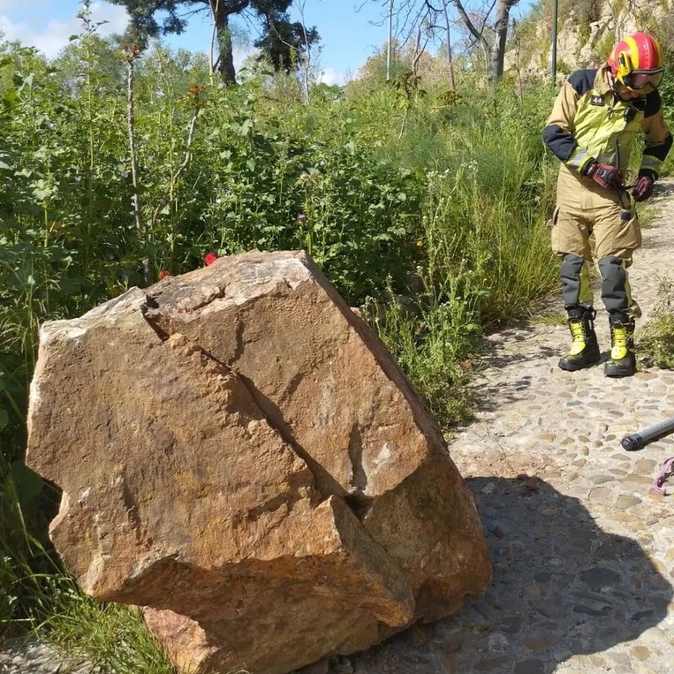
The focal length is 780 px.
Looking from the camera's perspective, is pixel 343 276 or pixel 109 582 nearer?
pixel 109 582

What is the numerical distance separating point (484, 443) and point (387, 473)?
1946 mm

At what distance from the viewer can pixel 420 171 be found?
256 inches

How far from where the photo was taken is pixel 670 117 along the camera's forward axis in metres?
13.4

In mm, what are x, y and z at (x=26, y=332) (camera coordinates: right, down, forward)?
(-1326, -18, 3414)

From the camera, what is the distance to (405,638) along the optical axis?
287cm

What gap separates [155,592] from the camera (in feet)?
7.69

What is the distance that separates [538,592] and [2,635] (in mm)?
2140

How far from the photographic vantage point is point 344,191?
17.1 ft

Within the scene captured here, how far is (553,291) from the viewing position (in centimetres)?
647

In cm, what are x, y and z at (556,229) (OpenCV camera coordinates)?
(147, -72, 519)

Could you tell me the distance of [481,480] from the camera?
389cm

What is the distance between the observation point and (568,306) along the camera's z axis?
5.07m

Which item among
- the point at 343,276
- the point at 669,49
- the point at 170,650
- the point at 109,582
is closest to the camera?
the point at 109,582

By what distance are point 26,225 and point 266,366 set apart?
1.96m

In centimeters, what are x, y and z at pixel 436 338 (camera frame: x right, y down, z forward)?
(64, 1, 499)

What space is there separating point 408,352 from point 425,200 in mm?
1804

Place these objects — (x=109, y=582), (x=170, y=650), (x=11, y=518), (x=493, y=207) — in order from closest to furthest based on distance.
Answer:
1. (x=109, y=582)
2. (x=170, y=650)
3. (x=11, y=518)
4. (x=493, y=207)

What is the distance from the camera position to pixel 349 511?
240 cm

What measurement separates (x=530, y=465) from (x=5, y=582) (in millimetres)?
2479

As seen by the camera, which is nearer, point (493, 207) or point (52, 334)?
point (52, 334)

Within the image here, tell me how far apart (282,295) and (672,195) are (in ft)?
29.9

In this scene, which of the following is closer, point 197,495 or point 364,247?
point 197,495
